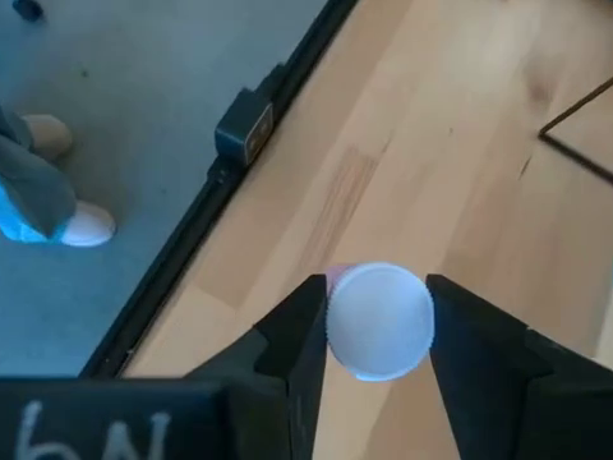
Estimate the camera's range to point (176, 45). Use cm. 128.7 cm
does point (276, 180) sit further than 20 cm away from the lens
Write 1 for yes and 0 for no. 1
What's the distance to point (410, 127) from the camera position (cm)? 40.3 cm
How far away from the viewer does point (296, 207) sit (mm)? 365 mm
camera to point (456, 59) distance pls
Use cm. 43.1 cm
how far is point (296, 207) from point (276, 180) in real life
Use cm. 3.0 cm
